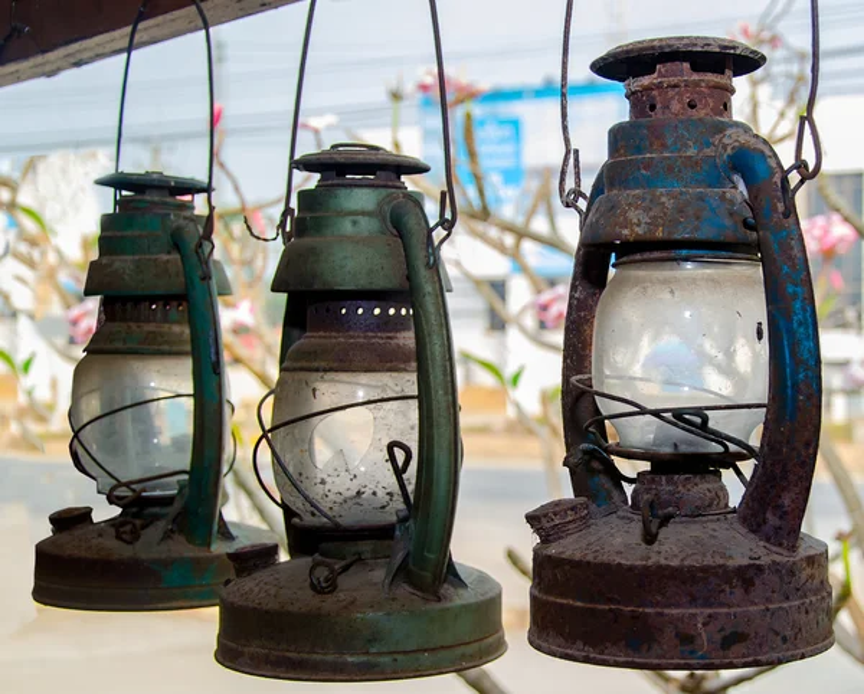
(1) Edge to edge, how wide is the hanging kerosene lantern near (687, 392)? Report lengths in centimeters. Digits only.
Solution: 10.0
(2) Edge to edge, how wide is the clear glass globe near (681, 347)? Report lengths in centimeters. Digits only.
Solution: 7.1
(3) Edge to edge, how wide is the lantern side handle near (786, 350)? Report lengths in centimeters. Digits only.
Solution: 1.9
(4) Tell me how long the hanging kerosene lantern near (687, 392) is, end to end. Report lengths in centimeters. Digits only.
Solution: 25.3
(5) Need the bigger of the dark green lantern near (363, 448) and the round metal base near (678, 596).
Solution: dark green lantern
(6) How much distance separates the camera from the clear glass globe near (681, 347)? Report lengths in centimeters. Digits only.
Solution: 86.4
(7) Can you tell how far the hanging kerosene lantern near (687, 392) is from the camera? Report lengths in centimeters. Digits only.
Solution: 86.6
